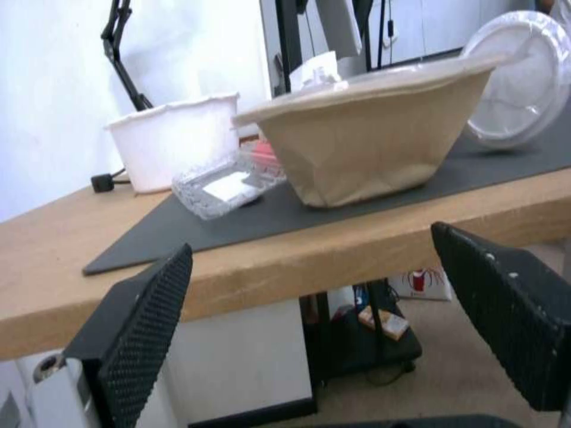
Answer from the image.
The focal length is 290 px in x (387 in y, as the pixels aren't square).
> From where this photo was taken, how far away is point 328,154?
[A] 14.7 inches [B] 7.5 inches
[B] 7.5 inches
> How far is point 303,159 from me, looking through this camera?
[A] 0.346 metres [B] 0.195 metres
[B] 0.195 metres
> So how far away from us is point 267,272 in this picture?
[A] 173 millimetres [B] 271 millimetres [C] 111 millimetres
[A] 173 millimetres
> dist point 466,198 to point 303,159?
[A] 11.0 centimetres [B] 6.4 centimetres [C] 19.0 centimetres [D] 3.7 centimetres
[A] 11.0 centimetres
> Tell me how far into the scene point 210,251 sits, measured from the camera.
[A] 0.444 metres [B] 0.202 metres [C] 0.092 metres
[B] 0.202 metres
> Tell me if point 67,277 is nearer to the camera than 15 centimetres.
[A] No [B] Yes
[A] No
